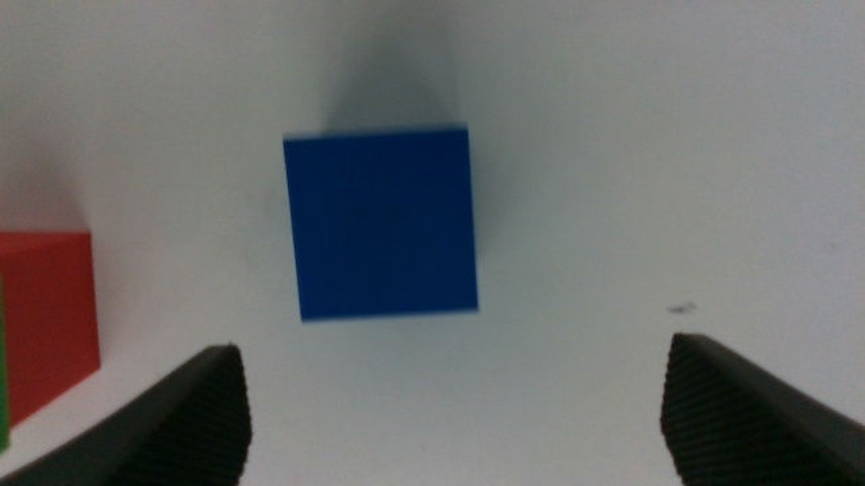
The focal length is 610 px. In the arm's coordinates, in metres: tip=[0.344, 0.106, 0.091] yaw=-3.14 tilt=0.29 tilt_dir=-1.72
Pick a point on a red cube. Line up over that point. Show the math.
Red cube: at (46, 258)
Going straight down, the gripper lands at: (437, 319)
Gap right in the image ~ -0.121 m
Gap up in the image ~ 0.023 m
Image right, in the arm's axes = (cos(yaw), sin(yaw)) = (cos(-3.14), sin(-3.14)) = (-1.000, -0.002)
Image up, in the arm's axes = (-sin(yaw), cos(yaw)) = (0.002, -1.000)
Move = gap right * image right + gap up * image up = -0.121 * (-1.000, -0.002) + 0.023 * (0.002, -1.000) = (0.121, -0.023) m
Target = tip + move = (0.344, 0.106) + (0.121, -0.023) = (0.465, 0.083) m
Length of the move = sqrt(0.121**2 + (-0.023)**2) = 0.123 m
Lined up to begin with (within 0.02 m)? 0.123 >= 0.02, so no
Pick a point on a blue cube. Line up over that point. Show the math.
Blue cube: at (380, 184)
Going straight down, the gripper lands at: (437, 319)
Gap right in the image ~ -0.018 m
Gap up in the image ~ 0.045 m
Image right, in the arm's axes = (cos(yaw), sin(yaw)) = (cos(-3.14), sin(-3.14)) = (-1.000, -0.002)
Image up, in the arm's axes = (-sin(yaw), cos(yaw)) = (0.002, -1.000)
Move = gap right * image right + gap up * image up = -0.018 * (-1.000, -0.002) + 0.045 * (0.002, -1.000) = (0.018, -0.045) m
Target = tip + move = (0.344, 0.106) + (0.018, -0.045) = (0.362, 0.061) m
Length of the move = sqrt(0.018**2 + (-0.045)**2) = 0.048 m
Lined up to begin with (within 0.02 m)? 0.048 >= 0.02, so no
